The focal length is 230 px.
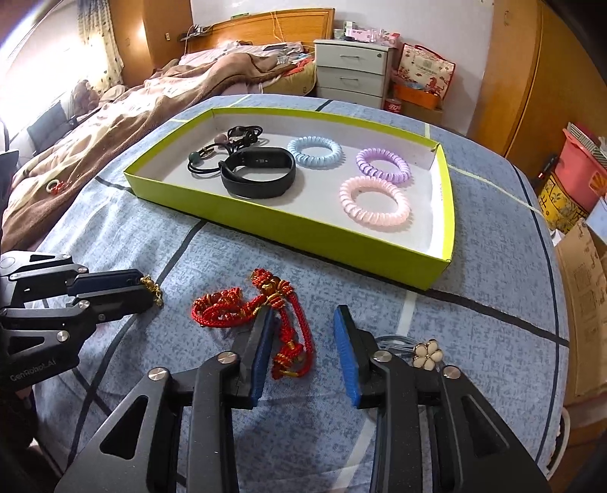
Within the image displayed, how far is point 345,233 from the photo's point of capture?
0.385ft

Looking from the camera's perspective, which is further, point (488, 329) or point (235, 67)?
point (235, 67)

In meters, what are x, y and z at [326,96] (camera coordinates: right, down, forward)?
(0.139, -0.910, 1.119)

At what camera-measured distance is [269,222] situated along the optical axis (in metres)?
0.136

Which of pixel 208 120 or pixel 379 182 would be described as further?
pixel 208 120

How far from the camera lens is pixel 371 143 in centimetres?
21.1

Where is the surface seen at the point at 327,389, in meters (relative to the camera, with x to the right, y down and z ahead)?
(0.013, 0.067, 0.102)

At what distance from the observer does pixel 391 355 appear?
0.078 metres

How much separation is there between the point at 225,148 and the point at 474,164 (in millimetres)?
295

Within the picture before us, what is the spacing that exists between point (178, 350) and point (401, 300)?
0.133 m

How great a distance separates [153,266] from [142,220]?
5.9cm

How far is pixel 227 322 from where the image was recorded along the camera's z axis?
117 millimetres

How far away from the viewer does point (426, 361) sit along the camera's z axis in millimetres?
95

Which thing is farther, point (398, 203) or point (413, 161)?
point (413, 161)

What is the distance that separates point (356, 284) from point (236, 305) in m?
0.069

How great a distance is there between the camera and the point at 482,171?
0.208m

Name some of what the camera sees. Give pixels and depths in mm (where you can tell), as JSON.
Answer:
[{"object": "red braided bracelets", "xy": [272, 297]}, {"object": "black wristband", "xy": [257, 176]}, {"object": "brown blanket", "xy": [133, 102], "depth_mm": 802}, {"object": "yellow-green tray", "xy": [303, 235], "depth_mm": 133}, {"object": "cream flower hair clip", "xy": [427, 356], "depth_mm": 96}]

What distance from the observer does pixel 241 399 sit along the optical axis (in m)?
0.062
